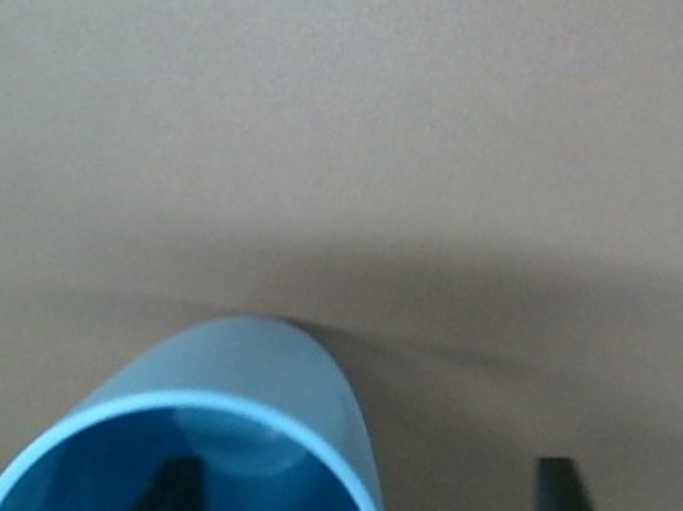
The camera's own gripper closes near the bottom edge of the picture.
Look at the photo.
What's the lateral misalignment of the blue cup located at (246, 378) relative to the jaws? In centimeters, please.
left: 2.5 cm
